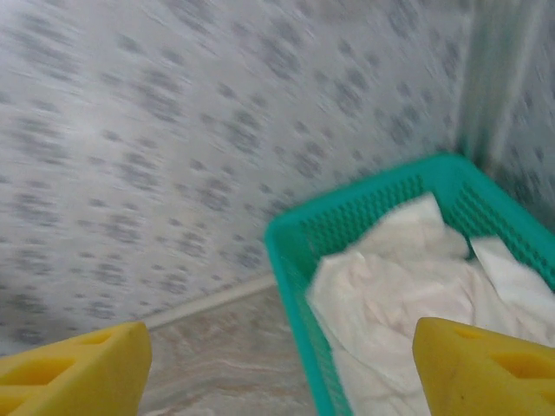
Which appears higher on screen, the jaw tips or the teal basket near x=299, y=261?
The teal basket near x=299, y=261 is higher in the image.
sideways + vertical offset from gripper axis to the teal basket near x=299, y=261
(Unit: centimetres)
To line the gripper up with the teal basket near x=299, y=261 in its own frame, it should move 2.6 centimetres to the right and 17.1 centimetres down.
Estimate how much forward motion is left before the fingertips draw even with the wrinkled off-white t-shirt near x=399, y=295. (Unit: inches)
The wrinkled off-white t-shirt near x=399, y=295 is 8.5 inches ahead.
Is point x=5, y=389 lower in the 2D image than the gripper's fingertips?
Yes.
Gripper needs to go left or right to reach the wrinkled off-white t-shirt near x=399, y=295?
It's right for the wrinkled off-white t-shirt near x=399, y=295.
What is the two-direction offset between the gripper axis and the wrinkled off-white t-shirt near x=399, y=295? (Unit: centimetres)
Go 12.9 centimetres to the right and 16.7 centimetres down.
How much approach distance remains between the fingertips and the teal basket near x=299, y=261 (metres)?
Roughly 0.289 metres.
